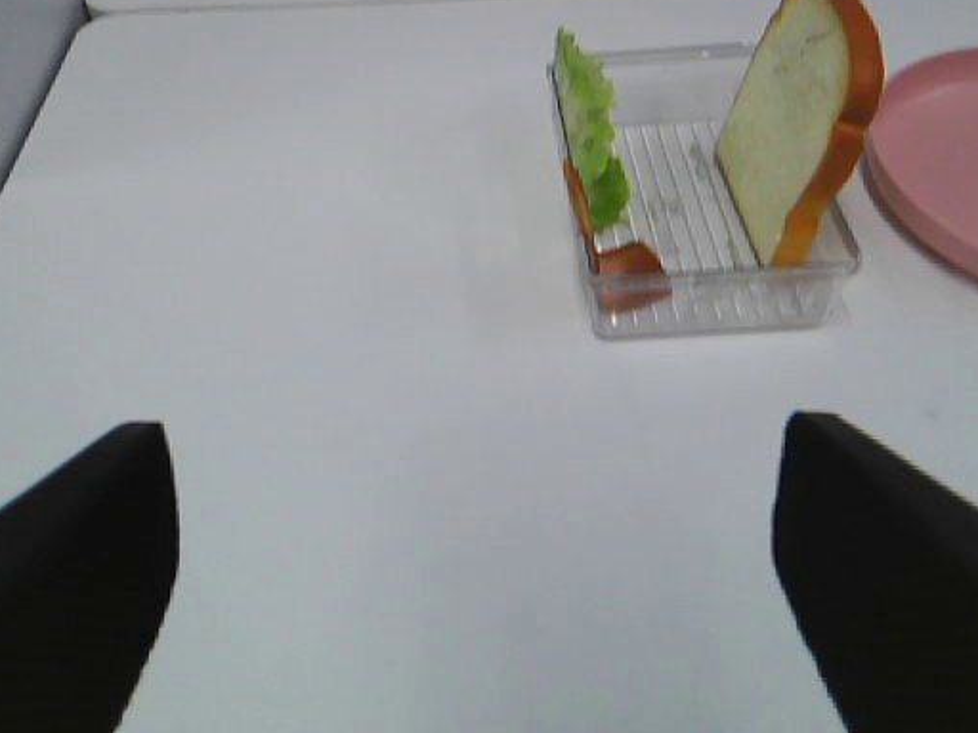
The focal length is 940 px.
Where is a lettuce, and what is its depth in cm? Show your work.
Pixel: (587, 96)
Opposite edges: (576, 41), (612, 225)
Span in the image = √((612 - 576)² + (225 - 41)²) = 187 px
Real span ≈ 10.5 cm
Depth = focal length · real span / span in the image = 940 · 10.5 / 187 = 52.8 cm
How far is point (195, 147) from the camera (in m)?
0.612
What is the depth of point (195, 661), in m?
0.379
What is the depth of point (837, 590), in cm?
10.5
